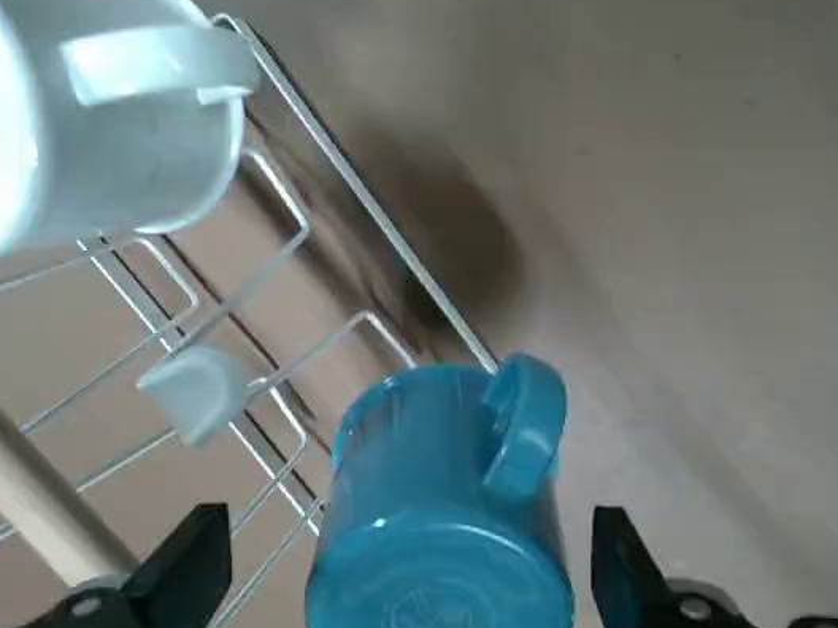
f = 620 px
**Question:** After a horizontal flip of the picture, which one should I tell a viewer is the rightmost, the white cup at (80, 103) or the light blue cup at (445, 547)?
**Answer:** The white cup.

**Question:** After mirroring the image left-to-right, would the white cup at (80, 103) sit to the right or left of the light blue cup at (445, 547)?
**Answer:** Right.

